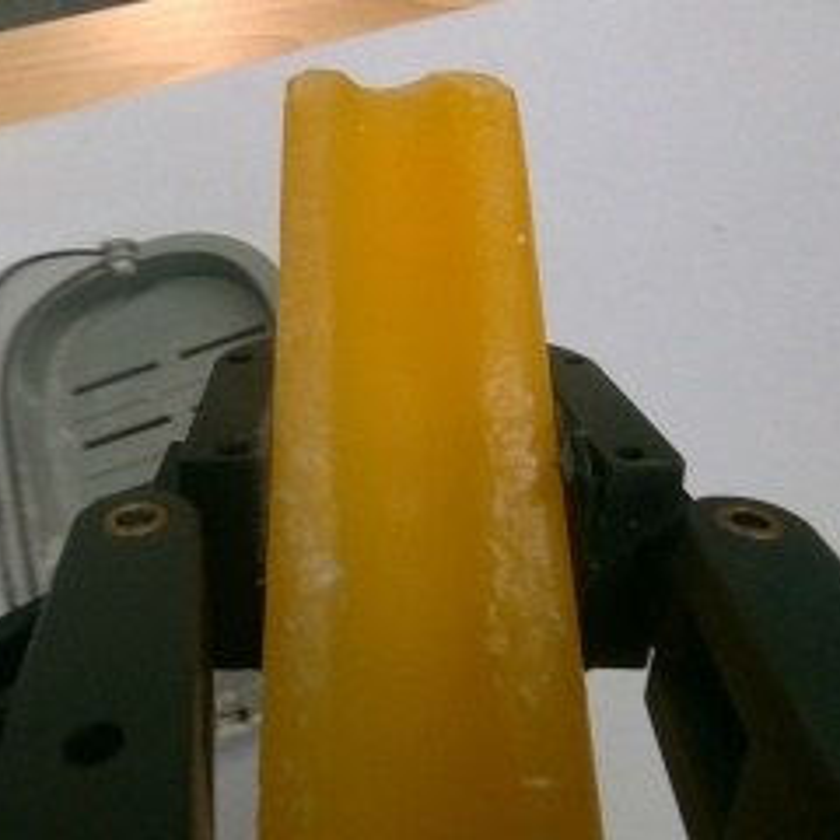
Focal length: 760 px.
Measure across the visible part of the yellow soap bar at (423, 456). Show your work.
Physical size ~ 3.1 cm
Edges: (271, 456), (554, 456)
Size in the image = 554 - 271 = 283 px
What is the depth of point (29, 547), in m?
0.185
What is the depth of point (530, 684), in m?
0.074
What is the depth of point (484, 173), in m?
0.096
